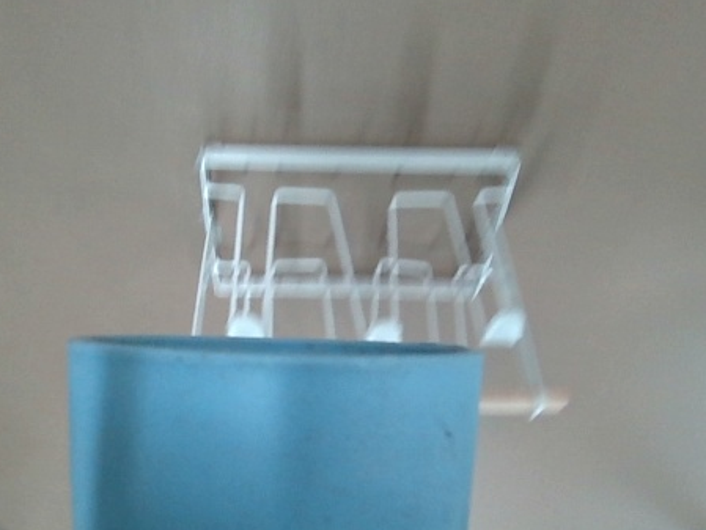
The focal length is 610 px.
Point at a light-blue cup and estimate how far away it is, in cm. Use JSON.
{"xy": [272, 489], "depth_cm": 8.9}
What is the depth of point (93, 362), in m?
0.095
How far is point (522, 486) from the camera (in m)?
0.835
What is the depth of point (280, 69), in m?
0.393
